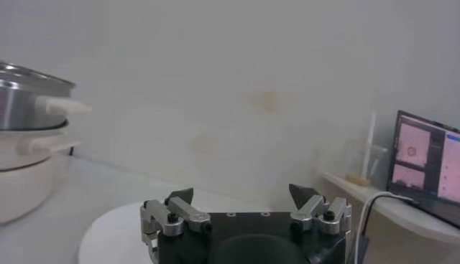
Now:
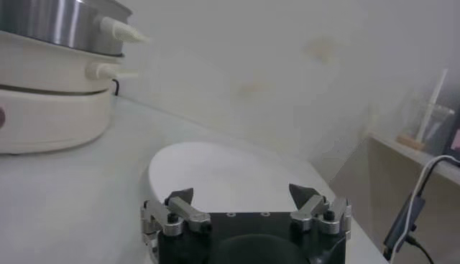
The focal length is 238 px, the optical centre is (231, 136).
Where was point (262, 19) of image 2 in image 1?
[210, 78]
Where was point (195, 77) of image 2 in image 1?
[151, 134]
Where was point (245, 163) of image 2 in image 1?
hidden
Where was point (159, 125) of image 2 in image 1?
[112, 185]
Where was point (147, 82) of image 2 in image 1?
[103, 141]
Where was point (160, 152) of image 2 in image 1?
[102, 218]
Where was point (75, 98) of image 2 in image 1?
[6, 175]
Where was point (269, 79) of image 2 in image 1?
[222, 131]
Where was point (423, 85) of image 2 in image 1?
[361, 127]
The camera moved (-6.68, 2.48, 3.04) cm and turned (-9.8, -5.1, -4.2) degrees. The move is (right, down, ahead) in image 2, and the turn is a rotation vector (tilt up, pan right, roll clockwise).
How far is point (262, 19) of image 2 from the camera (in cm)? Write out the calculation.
Match in image 1: (210, 78)
Lens distortion: small
Corrected for the turn = (210, 78) rotated by (9.8, 5.1, 4.2) degrees = (237, 32)
Disparity in x = 237 - 262 = -25 px
Pixels from centre = 237 - 231 = 6 px
Depth = (focal length × move right - pixels from centre × move ahead) / disparity = (238 × (-6.68) - 6 × 3.04) / (-25) = (-1589.84 - 18.24) / (-25) = -1608.08 / (-25) = 64.3 cm
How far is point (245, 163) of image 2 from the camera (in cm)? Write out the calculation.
Match in image 1: hidden, so can't triangulate
Depth ≈ 51.1 cm
